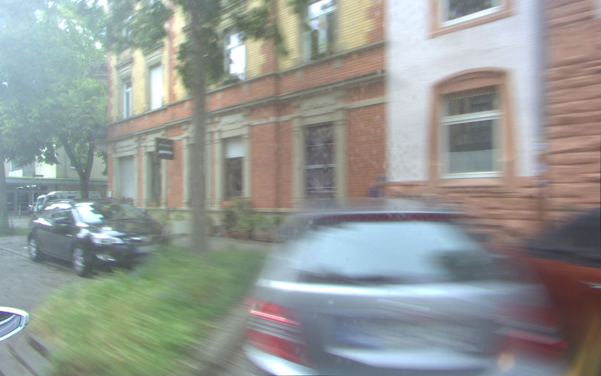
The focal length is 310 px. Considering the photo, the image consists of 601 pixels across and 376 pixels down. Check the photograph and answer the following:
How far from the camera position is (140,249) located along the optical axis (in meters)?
6.14

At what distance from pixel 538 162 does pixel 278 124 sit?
6702mm

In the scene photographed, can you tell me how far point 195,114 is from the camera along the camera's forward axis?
194 inches

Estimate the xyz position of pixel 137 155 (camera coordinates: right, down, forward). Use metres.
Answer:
(-7.72, -1.74, 14.53)

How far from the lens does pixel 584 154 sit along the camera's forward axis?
5.47 m

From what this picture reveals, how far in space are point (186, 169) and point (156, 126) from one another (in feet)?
9.54

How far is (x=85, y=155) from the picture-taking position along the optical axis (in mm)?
30386

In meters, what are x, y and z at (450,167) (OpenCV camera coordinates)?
(3.52, -0.59, 7.22)

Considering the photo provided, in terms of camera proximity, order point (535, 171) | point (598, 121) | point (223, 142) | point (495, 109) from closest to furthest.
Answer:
point (598, 121) < point (535, 171) < point (495, 109) < point (223, 142)

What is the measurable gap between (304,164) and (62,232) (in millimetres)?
6050

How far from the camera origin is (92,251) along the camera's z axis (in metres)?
5.90

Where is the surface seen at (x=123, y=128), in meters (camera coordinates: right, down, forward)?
(-8.95, -3.13, 15.49)

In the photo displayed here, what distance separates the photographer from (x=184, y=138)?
12215mm

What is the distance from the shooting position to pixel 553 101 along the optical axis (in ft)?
18.9

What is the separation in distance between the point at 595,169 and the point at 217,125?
10275 millimetres

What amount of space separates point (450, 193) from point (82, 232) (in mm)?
7835

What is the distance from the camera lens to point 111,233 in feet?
19.7

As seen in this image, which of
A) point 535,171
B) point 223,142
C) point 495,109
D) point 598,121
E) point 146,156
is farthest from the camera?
point 146,156

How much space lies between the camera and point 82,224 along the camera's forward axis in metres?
6.29

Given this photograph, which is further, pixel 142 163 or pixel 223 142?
pixel 142 163

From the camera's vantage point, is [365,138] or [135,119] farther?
[135,119]

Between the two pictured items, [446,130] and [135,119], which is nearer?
[446,130]

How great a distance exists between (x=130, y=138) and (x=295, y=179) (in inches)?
400
